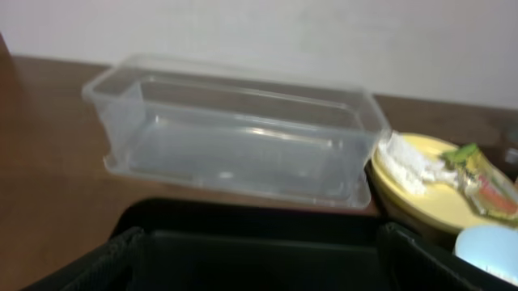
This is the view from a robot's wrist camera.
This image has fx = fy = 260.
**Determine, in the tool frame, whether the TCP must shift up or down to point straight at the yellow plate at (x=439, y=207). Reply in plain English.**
It's down.

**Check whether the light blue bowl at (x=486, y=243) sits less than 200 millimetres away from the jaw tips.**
no

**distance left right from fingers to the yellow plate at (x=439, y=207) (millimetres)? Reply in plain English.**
About 220 millimetres right, I think.

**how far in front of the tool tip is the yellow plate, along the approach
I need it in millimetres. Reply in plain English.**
184 millimetres from the fingertips.

